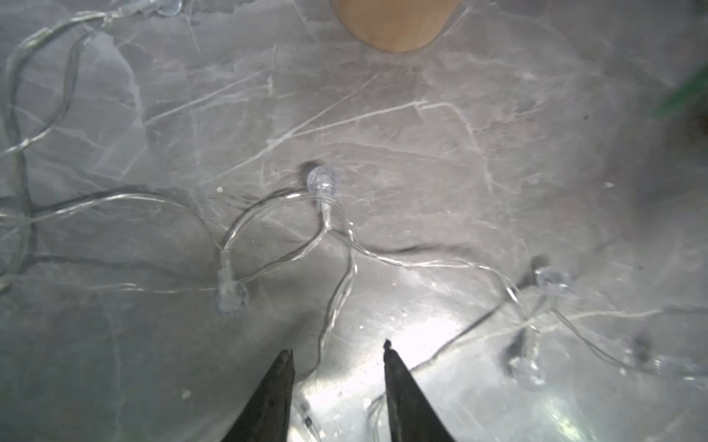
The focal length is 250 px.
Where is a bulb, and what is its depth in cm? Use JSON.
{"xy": [320, 177], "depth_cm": 13.6}
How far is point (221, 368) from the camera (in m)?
0.119
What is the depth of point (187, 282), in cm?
11.9
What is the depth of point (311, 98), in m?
0.139
